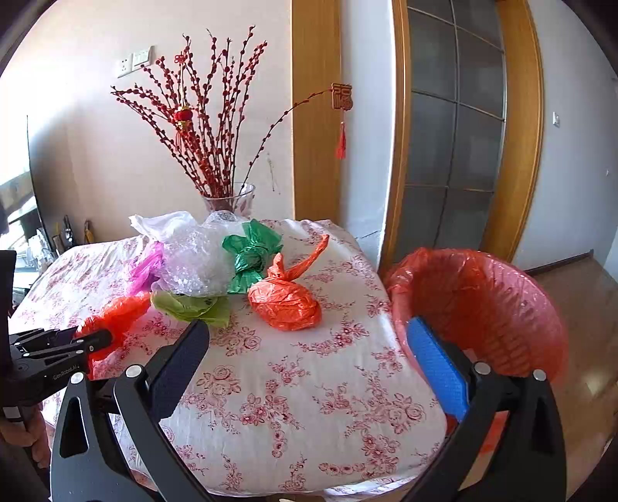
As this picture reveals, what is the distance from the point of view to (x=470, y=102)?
2.989 feet

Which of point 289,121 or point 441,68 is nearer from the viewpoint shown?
point 289,121

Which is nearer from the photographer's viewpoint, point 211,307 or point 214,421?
point 214,421

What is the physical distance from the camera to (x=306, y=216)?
865mm

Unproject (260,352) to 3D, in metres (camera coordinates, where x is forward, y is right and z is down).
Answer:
(0.211, -0.045, 0.097)

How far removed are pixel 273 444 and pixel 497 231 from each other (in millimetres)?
1698

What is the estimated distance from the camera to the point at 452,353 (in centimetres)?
7.2

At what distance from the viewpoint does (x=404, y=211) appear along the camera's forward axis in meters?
1.24

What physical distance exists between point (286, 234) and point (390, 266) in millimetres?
762

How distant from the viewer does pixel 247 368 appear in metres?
0.19

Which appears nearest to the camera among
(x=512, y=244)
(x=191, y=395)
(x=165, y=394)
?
(x=165, y=394)

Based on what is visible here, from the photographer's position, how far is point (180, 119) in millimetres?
269

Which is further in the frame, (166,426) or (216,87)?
(216,87)

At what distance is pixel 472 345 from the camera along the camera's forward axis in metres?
0.36

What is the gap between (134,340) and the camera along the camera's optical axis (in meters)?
0.20

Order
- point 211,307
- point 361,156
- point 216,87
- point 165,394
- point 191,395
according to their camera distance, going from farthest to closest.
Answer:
1. point 361,156
2. point 216,87
3. point 211,307
4. point 191,395
5. point 165,394

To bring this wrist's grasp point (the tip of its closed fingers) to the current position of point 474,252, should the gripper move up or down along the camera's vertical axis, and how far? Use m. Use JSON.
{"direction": "up", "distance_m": 0.034}

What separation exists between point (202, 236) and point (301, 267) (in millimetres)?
145

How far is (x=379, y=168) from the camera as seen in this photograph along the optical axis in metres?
0.81

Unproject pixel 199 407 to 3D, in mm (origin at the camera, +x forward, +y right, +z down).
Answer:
(153, -91, 131)

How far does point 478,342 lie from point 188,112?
2.065 feet

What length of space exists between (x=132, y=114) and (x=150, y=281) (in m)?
0.79

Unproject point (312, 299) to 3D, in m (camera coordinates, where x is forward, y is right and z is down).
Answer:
(0.227, 0.004, 0.046)

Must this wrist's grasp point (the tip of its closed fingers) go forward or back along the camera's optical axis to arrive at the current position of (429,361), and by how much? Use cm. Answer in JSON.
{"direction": "back", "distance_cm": 4.7}

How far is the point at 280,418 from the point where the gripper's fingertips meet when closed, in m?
0.10

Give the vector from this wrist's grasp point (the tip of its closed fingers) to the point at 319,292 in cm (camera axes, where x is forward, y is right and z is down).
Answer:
(16.1, 1.2, 1.4)

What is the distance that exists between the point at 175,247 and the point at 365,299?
0.24 m
